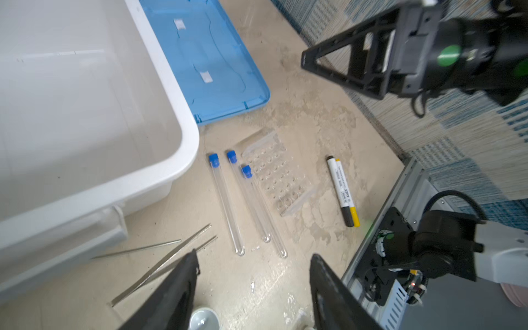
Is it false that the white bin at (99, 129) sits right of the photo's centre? yes
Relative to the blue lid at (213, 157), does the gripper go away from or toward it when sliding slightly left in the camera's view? toward
